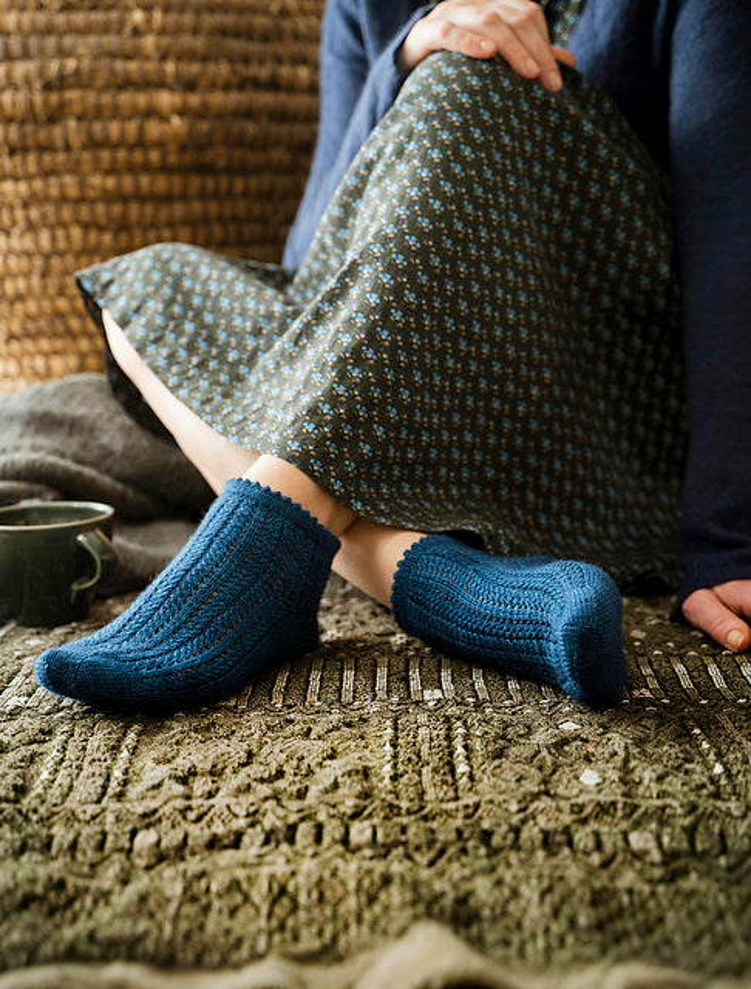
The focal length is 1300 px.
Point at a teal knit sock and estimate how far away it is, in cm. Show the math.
Pixel: (207, 612)
Edges: (78, 699), (325, 529)
Apparent span = √((325 − 78)² + (699 − 529)²) = 300 px
Physical span ≈ 20.7 cm
Depth = focal length × physical span ÷ apparent span = 1300 × 20.7 ÷ 300 = 89.7 cm
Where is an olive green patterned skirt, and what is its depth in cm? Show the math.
Pixel: (453, 326)
Edges: (78, 275), (676, 354)
Apparent span = √((676 − 78)² + (354 − 275)²) = 603 px
Physical span ≈ 49.3 cm
Depth = focal length × physical span ÷ apparent span = 1300 × 49.3 ÷ 603 = 106.3 cm
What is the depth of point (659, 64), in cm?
119.8
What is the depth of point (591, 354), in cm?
116.1
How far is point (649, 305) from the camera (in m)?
1.173
